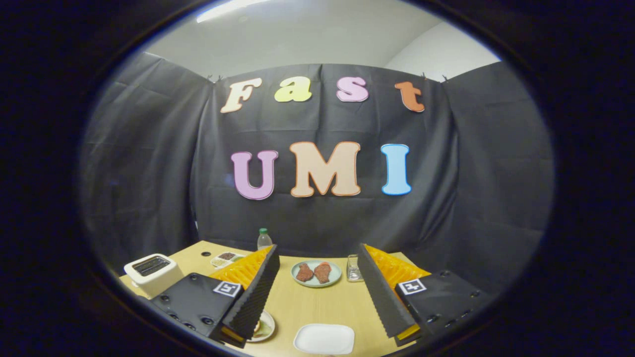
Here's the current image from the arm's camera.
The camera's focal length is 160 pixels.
Using depth, how far is the pale green round plate seen at <316, 273> from the green cap seen at <263, 231>?
a: 0.279 meters b: 0.550 meters c: 1.085 meters
Answer: a
For my depth test, please say which of the pale green round plate seen at <316, 273> and the pale wooden table seen at <297, 302> is the farther object.
a: the pale green round plate b: the pale wooden table
Answer: a
Between the pale wooden table seen at <297, 302> and the spot at pixel <222, 219>, how far is it?
a: 0.172 meters b: 0.353 meters c: 0.723 meters
Answer: c
quick q: the green cap seen at <263, 231> farther from cam than the spot at pixel <222, 219>?
a: No b: Yes
Answer: a
Please report the distance between the lens and the spot at pixel <189, 232>.
a: 4.719 meters b: 0.778 meters c: 1.419 meters d: 2.588 meters
Answer: b
